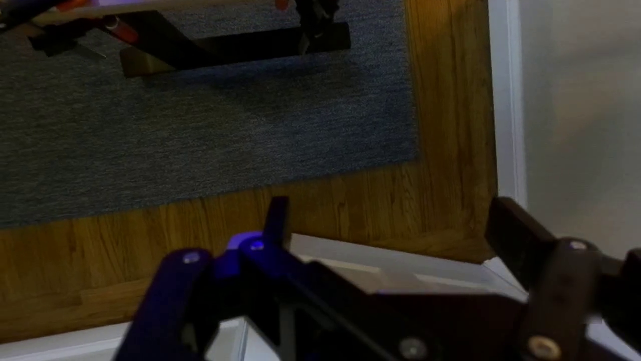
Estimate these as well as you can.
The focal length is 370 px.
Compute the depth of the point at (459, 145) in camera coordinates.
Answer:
1.32 m
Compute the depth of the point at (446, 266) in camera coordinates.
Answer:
1.35 m
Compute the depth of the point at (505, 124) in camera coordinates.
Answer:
1.28 m
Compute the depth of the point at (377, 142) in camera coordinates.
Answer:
1.27 m
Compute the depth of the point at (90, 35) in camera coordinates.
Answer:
1.09 m
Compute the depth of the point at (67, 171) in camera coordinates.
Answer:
1.15 m
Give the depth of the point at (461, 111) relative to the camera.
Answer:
1.30 m
